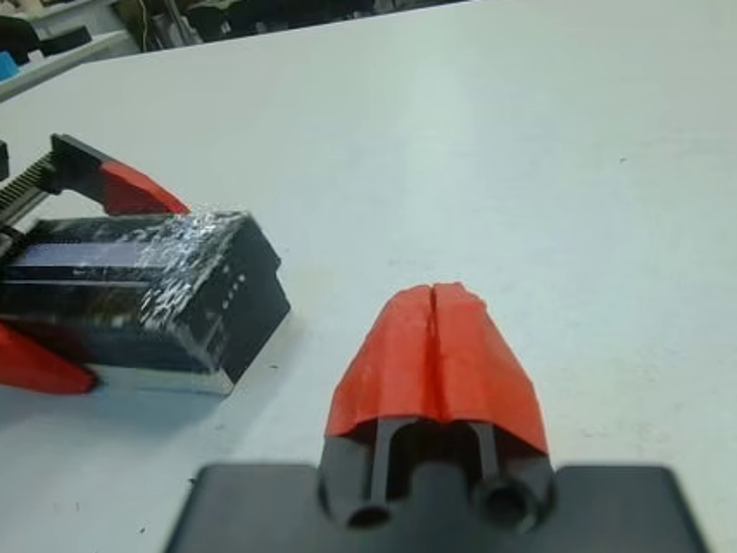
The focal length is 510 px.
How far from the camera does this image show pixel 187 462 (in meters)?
0.160

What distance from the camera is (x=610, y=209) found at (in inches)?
7.87

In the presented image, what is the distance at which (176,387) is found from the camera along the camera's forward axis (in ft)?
0.615

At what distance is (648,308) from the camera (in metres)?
0.152

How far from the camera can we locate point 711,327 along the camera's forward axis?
139 mm

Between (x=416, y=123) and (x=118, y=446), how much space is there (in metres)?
0.239

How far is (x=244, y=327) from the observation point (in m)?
0.185

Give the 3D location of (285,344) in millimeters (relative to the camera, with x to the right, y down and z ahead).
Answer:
(-30, 25, 194)

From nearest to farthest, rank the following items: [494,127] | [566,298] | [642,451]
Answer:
[642,451] → [566,298] → [494,127]

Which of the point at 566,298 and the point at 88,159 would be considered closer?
the point at 566,298

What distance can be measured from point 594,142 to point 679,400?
0.520 feet

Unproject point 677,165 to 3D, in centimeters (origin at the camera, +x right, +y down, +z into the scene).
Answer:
(13.1, -4.8, 21.2)

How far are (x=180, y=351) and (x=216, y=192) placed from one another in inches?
6.96

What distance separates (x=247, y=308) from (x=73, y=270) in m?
0.061

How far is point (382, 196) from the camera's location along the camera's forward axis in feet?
0.868

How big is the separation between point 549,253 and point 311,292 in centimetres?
9.6

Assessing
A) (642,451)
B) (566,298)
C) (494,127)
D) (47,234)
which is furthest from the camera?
(494,127)

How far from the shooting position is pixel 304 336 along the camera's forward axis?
194mm

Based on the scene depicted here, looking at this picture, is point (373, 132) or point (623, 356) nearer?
point (623, 356)

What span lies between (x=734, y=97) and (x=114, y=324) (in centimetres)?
28.7

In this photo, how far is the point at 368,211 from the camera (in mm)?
255

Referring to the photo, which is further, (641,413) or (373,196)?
(373,196)

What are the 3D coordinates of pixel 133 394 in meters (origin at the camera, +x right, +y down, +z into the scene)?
(-0.085, 0.044, 0.195)
